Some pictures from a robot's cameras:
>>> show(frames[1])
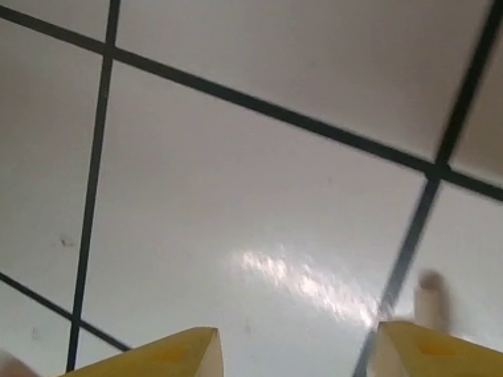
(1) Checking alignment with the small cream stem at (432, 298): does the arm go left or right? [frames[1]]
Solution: Right
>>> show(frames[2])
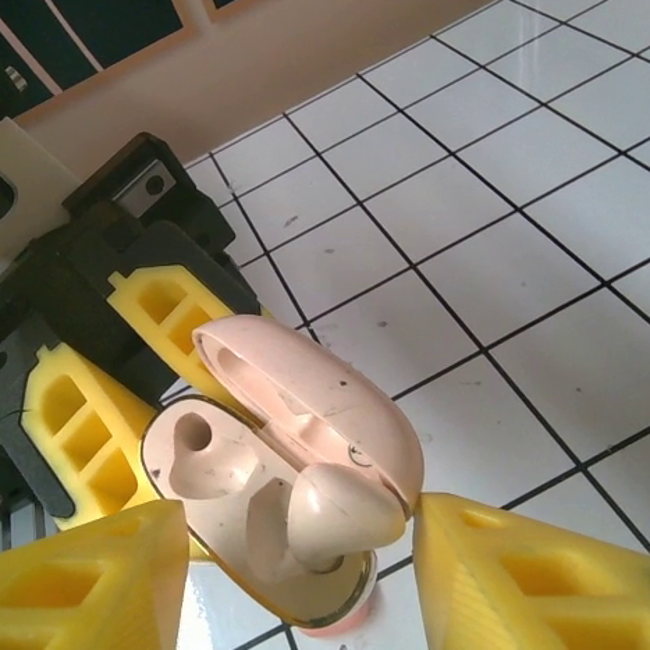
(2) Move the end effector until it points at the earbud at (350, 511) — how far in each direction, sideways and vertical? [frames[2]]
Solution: Right: 8 millimetres, up: 6 millimetres
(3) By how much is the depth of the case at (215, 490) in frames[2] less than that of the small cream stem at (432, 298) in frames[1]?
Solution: 24 millimetres
